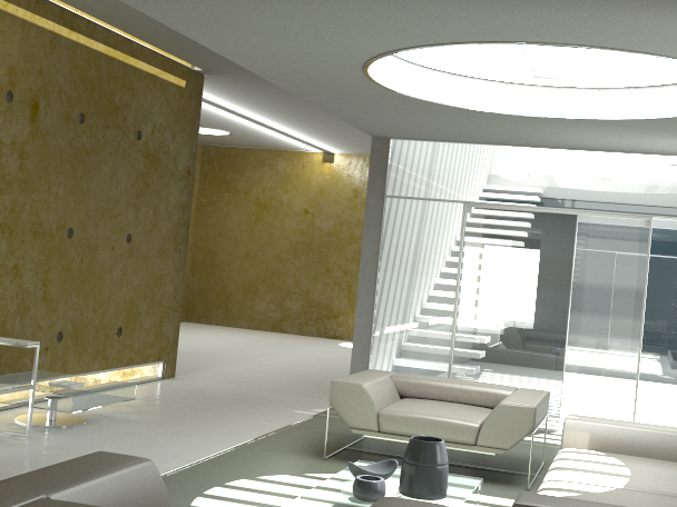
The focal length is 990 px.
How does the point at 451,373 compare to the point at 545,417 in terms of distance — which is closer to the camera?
the point at 545,417

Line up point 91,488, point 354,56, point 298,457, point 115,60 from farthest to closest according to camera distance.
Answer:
point 115,60, point 298,457, point 354,56, point 91,488

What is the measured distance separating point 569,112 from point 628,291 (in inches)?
91.8

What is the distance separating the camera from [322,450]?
24.4 ft

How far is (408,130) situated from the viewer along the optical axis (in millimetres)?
9217

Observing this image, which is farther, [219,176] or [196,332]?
[219,176]

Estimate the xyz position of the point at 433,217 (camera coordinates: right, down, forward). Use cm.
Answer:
(94, -36, 973)

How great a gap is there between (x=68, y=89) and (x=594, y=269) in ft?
16.4

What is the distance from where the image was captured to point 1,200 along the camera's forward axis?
7702 mm

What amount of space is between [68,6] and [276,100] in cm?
412

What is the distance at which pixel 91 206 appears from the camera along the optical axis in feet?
29.2

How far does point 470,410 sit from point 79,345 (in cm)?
371

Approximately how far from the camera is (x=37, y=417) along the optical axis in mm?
7757

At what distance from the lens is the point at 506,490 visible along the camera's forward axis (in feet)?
21.7

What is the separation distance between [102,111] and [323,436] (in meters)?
3.52

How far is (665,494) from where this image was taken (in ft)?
16.3

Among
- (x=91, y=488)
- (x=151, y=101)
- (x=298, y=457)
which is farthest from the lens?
(x=151, y=101)

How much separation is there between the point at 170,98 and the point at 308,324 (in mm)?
8121

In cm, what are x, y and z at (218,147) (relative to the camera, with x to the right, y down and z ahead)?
(-220, -196, 1826)

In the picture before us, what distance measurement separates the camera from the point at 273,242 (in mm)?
17883

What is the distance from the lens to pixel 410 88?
23.7 ft

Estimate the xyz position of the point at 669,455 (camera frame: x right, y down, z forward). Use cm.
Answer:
(202, 123, 595)
